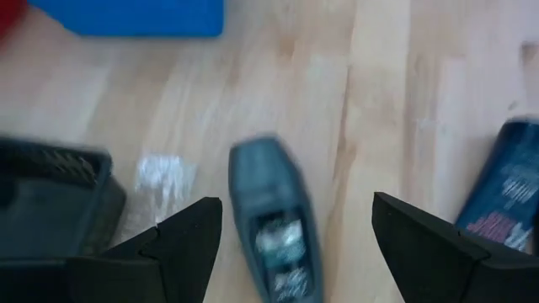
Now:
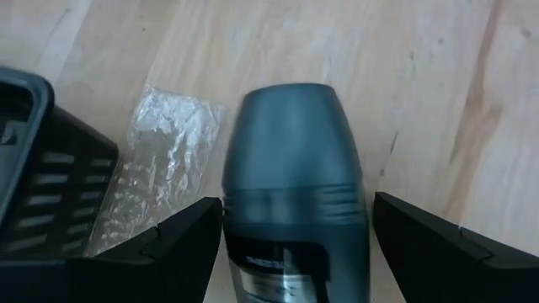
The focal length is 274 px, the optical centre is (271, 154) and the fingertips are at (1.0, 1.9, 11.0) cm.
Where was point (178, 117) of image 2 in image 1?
[168, 171]
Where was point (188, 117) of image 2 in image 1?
[175, 171]
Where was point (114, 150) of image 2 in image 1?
[125, 194]
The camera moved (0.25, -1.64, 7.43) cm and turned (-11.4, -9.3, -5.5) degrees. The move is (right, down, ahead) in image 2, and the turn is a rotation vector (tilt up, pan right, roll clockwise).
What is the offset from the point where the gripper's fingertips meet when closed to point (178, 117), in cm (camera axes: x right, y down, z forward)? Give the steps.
Same point in image 1: (168, 171)
Lens distortion: small
Corrected for the turn = (168, 171) rotated by (11.4, 9.3, 5.5) degrees = (217, 109)
Shift in x = 217 - 178 = 39 px
Pixels from centre = 217 - 271 = -54 px
Depth = (focal length * move right - pixels from centre * move ahead) / shift = (274 * 0.25 - (-54) * 7.43) / 39 = (68.5 - (-401.22)) / 39 = 469.72 / 39 = 12.0 cm
Right of the camera = (x - centre x) * depth / focal length = (178 - 271) * 12.0 / 274 = -4.1 cm
Down from the camera = (y - centre y) * depth / focal length = (117 - 154) * 12.0 / 274 = -1.6 cm
From the fingertips = (right, down, depth) - fingertips = (-4.1, -1.6, 12.0) - (1.0, 1.9, 11.0) = (-5.1, -3.5, 1.0) cm
Would the fingertips close on that exact spot? no
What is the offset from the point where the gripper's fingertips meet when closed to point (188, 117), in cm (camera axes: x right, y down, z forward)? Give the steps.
Same point in image 1: (175, 171)
Lens distortion: small
Corrected for the turn = (175, 171) rotated by (11.4, 9.3, 5.5) degrees = (223, 110)
Shift in x = 223 - 188 = 35 px
Pixels from centre = 223 - 271 = -48 px
Depth = (focal length * move right - pixels from centre * move ahead) / shift = (274 * 0.25 - (-48) * 7.43) / 35 = (68.5 - (-356.64)) / 35 = 425.14 / 35 = 12.1 cm
Right of the camera = (x - centre x) * depth / focal length = (188 - 271) * 12.1 / 274 = -3.7 cm
Down from the camera = (y - centre y) * depth / focal length = (117 - 154) * 12.1 / 274 = -1.6 cm
From the fingertips = (right, down, depth) - fingertips = (-3.7, -1.6, 12.1) - (1.0, 1.9, 11.0) = (-4.7, -3.5, 1.1) cm
Would the fingertips close on that exact spot? no
